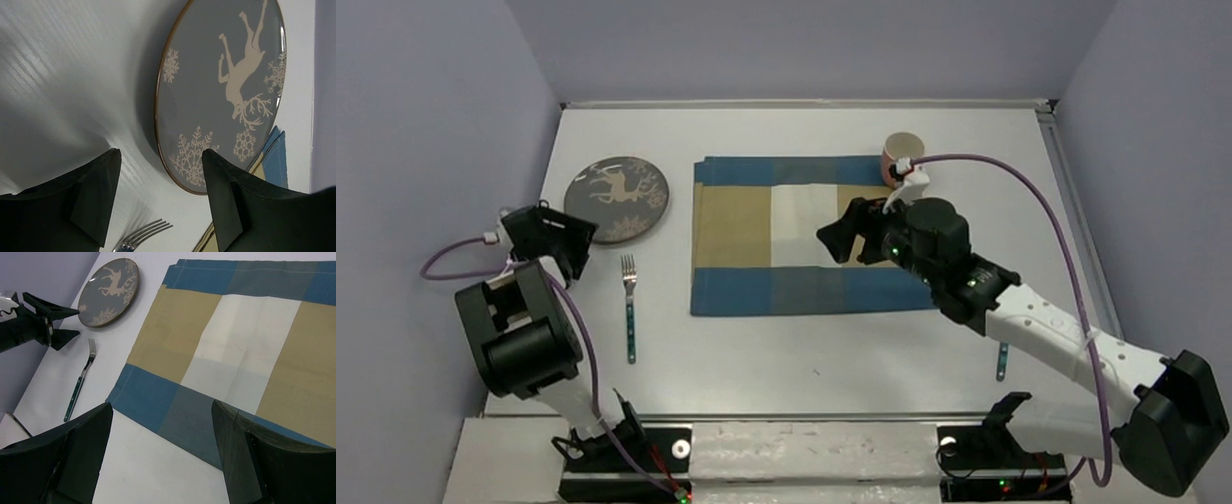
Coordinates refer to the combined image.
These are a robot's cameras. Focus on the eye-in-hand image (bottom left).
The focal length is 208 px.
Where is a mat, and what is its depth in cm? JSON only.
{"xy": [236, 341], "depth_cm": 35.2}
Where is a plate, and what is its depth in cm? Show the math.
Location: (109, 291)
Edges: (82, 323), (134, 263)
Size in pixels = sqrt((134 - 82)^2 + (323 - 263)^2) = 79 px
Physical size: about 21.3 cm
Depth = focal length * physical size / size in pixels = 208 * 21.3 / 79 = 56.1 cm
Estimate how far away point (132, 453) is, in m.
0.385
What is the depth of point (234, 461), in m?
0.100
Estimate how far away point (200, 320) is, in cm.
40.4
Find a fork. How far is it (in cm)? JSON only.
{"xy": [78, 385], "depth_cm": 50.9}
